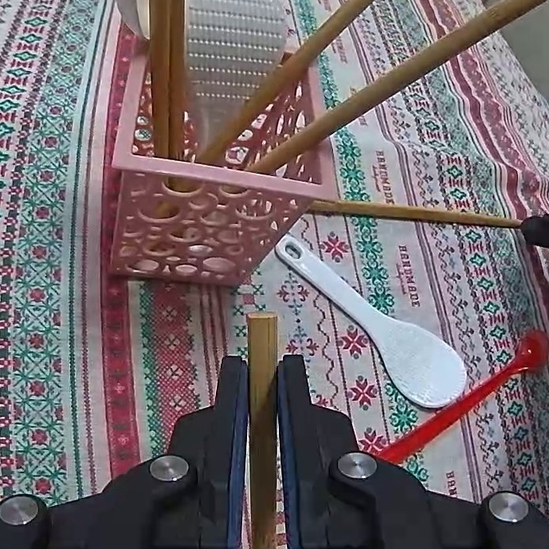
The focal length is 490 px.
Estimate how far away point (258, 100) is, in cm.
19.8
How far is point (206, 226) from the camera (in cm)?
19.3
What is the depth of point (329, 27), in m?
0.19
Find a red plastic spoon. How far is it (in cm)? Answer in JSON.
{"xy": [533, 347], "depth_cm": 30.6}
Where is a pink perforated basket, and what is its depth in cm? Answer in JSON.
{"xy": [209, 232], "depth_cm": 19.8}
